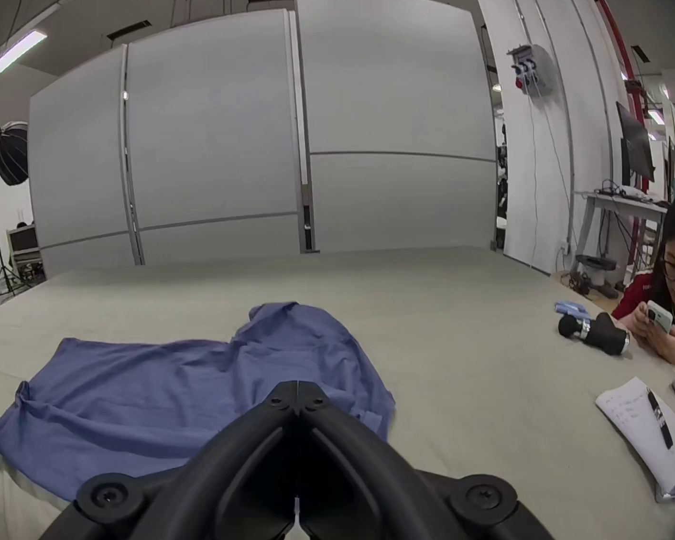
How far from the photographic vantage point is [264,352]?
1.360 feet

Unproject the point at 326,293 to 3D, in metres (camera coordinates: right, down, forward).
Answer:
(-0.027, 0.058, 0.676)

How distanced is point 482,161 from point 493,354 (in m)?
1.487

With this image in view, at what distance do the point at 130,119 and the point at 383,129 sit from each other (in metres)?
1.434

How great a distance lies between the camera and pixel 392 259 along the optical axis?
3.133ft

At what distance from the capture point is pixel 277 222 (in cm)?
141.2

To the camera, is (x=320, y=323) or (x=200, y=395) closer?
(x=200, y=395)

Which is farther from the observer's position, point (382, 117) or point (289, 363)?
point (382, 117)

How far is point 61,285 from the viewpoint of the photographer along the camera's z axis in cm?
72.6

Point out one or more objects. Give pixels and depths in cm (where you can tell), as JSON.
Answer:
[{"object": "light stand", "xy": [7, 165]}, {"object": "shirt", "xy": [185, 392], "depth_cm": 32.1}]

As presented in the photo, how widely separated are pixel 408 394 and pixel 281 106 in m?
1.407

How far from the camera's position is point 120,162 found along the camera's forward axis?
3.740 ft

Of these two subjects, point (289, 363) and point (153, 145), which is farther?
point (153, 145)

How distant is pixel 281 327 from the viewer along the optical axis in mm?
489

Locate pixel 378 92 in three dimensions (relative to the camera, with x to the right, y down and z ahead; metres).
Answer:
(0.254, -0.953, 1.277)

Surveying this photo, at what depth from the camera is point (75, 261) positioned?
4.037 feet

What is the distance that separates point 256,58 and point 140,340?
146.6 cm

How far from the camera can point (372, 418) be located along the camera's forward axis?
283 millimetres
